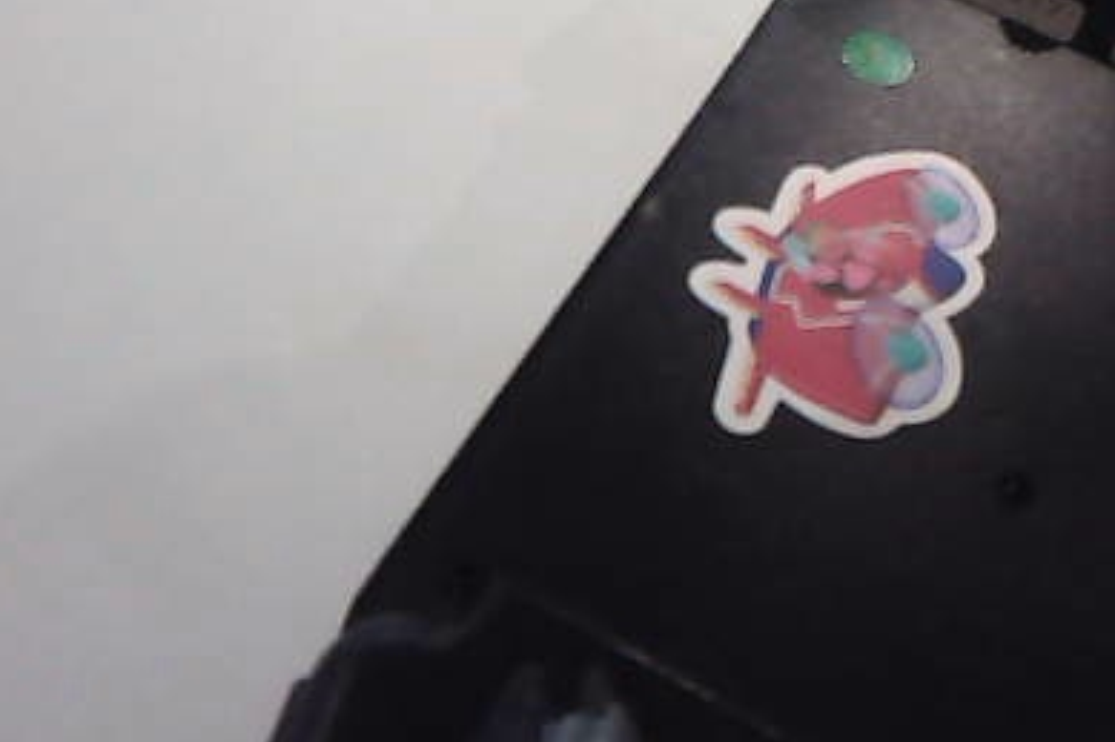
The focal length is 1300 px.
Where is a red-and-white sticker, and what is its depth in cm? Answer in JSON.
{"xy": [846, 285], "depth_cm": 15.7}
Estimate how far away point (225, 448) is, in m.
0.160
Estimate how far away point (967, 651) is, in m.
0.129
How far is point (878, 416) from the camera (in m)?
0.146
